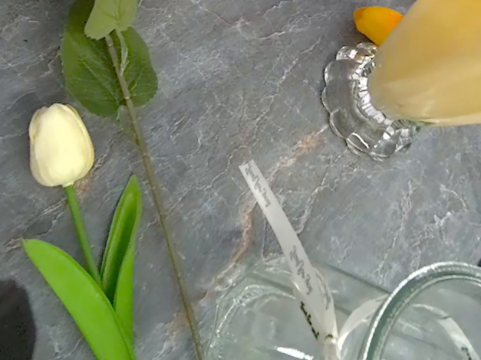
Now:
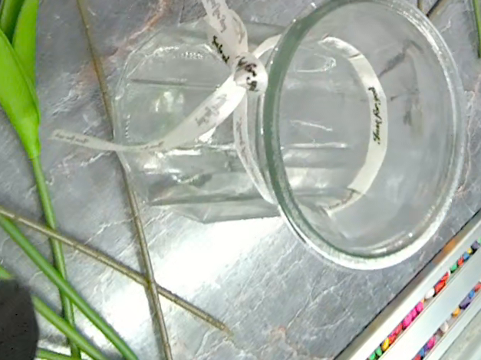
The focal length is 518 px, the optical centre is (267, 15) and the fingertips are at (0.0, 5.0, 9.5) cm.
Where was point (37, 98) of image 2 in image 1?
[136, 357]
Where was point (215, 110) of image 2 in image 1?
out of view
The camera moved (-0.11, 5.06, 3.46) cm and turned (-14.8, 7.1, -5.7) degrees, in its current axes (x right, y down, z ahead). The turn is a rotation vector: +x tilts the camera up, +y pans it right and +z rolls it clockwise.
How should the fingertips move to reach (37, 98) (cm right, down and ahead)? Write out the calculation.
Match in image 1: (136, 357)
Lens distortion: small, but non-square pixels can throw off triangulation
Depth ~ 27.8 cm
Right of the camera ~ -12.3 cm
Down from the camera ~ 4.2 cm
From the fingertips = (right, down, depth) - fingertips = (-12.3, 4.2, 27.8) - (0.0, 5.0, 9.5) = (-12.3, -0.8, 18.3) cm
Between the fingers? no
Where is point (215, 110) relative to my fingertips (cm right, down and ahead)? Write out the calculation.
Match in image 1: out of view, so can't triangulate
Depth ~ 19.5 cm
Right of the camera ~ -1.9 cm
Down from the camera ~ 3.4 cm
From the fingertips = (right, down, depth) - fingertips = (-1.9, 3.4, 19.5) - (0.0, 5.0, 9.5) = (-1.9, -1.6, 10.0) cm
Between the fingers? no
